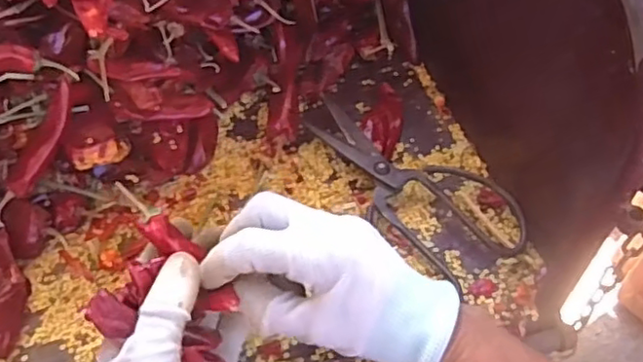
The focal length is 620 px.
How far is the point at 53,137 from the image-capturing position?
0.434 metres

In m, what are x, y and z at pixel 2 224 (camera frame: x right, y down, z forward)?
(-0.221, 0.030, 0.433)

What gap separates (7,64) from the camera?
408mm

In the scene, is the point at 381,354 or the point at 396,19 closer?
the point at 381,354

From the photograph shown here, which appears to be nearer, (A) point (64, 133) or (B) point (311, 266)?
(B) point (311, 266)

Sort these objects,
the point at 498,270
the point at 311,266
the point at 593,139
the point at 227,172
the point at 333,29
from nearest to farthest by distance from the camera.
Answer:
the point at 311,266 < the point at 593,139 < the point at 498,270 < the point at 227,172 < the point at 333,29

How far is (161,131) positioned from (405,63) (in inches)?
8.92

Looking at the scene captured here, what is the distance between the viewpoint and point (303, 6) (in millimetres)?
519

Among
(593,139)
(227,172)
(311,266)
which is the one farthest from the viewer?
(227,172)

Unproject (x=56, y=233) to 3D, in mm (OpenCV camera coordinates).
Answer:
(-184, 36, 435)

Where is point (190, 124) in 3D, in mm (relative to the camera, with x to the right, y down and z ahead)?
(-102, -44, 487)

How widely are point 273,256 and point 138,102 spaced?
0.186 meters

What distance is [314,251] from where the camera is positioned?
1.051 ft

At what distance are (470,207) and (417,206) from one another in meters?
0.038

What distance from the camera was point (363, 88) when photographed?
1.803 ft

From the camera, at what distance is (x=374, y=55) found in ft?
1.831

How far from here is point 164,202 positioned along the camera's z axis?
1.519 feet

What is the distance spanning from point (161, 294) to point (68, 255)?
5.64 inches

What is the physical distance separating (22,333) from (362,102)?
0.314 metres

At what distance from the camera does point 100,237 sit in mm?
446

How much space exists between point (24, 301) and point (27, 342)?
2.7cm

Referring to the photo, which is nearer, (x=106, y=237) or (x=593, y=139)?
(x=593, y=139)

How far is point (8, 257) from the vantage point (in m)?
0.415
